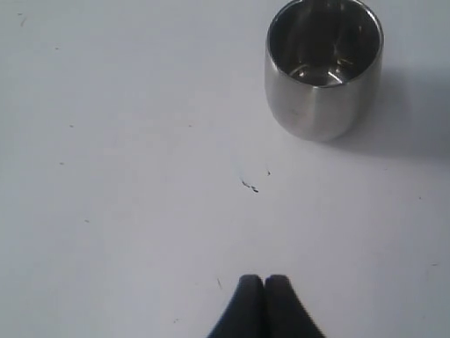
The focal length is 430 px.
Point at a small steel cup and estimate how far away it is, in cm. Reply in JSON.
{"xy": [323, 43], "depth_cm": 29.8}
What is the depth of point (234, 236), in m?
0.295
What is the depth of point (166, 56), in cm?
36.3
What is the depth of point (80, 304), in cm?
28.6
